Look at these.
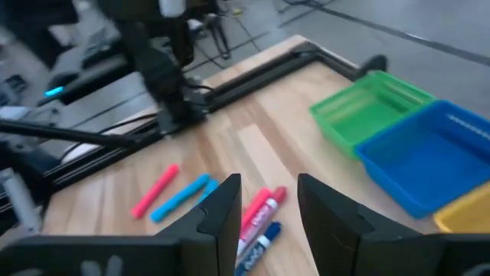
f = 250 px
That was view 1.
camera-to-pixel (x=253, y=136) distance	50.9 cm
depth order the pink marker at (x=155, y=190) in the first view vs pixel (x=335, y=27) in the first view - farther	pixel (x=335, y=27) in the first view
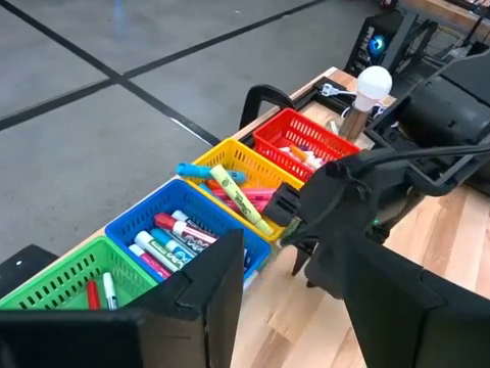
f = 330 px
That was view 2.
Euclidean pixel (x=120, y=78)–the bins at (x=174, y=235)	198.3 cm
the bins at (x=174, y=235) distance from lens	41.6 cm
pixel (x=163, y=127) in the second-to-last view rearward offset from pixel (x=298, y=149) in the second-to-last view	13.6 cm
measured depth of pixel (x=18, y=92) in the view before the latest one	313.0 cm
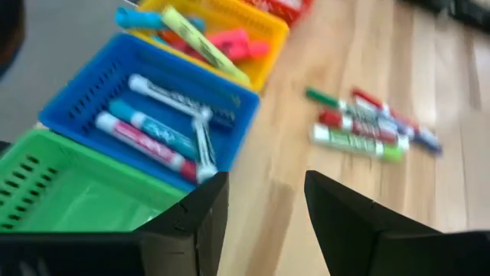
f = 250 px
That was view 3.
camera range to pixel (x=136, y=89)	26.5 cm
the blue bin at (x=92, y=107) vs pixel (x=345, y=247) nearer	pixel (x=345, y=247)
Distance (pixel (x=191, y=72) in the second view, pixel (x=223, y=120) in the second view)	54.7 cm
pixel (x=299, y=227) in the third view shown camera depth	25.8 cm
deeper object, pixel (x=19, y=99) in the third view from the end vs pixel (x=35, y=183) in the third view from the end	pixel (x=19, y=99) in the third view from the end
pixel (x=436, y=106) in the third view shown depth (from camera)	38.1 cm
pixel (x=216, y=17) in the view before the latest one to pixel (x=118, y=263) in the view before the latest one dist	309.6 cm
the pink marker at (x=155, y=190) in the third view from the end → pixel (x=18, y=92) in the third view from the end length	387.3 cm
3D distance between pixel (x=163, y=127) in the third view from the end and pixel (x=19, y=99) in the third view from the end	361.4 cm
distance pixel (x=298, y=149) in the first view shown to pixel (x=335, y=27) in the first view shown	251.0 cm
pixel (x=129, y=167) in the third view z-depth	19.1 cm
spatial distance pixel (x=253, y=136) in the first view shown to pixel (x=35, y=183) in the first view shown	49.9 cm
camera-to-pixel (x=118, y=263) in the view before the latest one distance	36.1 cm
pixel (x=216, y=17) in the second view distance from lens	301.1 cm
